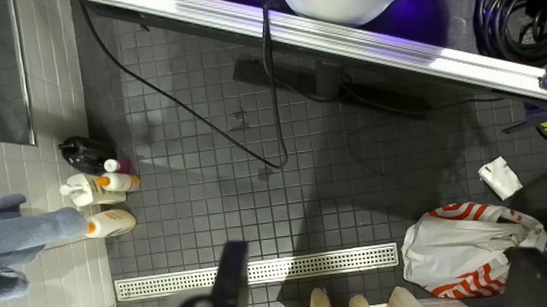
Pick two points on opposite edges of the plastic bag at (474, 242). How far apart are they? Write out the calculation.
Physical size ~ 28.8 cm
Endpoints: (474, 203), (474, 296)
Size in pixels = 296 - 203 = 93 px
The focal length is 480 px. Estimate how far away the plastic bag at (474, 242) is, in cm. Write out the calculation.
Depth = focal length * physical size / size in pixels = 480 * 28.8 / 93 = 148.6 cm
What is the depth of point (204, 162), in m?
1.618
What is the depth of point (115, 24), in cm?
161.3
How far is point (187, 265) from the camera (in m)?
1.641
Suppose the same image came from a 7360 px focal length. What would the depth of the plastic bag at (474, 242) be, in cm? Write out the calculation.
Depth = focal length * physical size / size in pixels = 7360 * 28.8 / 93 = 2279.2 cm
